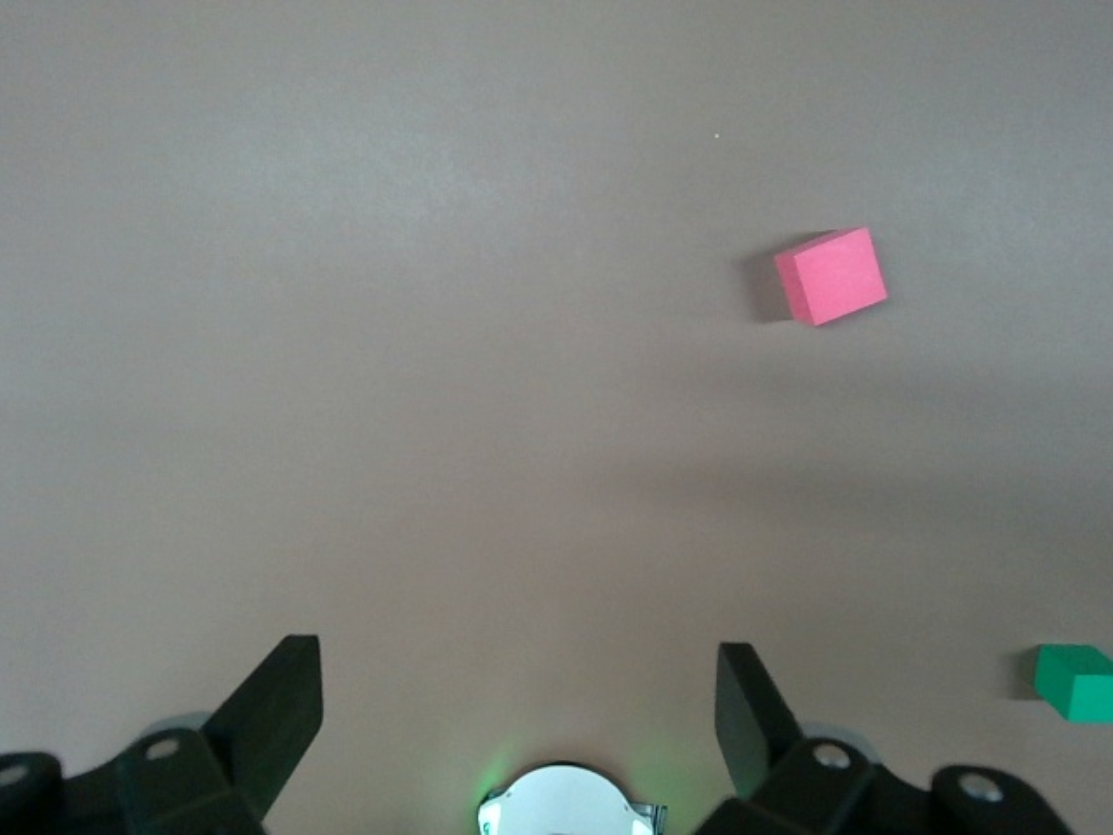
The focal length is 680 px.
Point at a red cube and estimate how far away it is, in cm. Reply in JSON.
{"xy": [833, 275], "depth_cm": 52.6}
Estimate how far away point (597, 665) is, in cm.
68.7
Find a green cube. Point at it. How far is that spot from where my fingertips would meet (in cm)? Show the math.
Where the fingertips would meet: pixel (519, 679), depth ≈ 16.4 cm
Green cube: pixel (1079, 681), depth ≈ 60.7 cm
Forward = object depth - fingertip depth = 60.7 - 16.4 = 44.3 cm
Right of the fingertips ≈ 48.0 cm
Down from the fingertips ≈ 17.0 cm
Distance = √(forward² + right² + down²) = √(44.3² + 48.0² + 17.0²) = 67.5 cm
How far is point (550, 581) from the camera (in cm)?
66.8
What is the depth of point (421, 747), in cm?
72.4
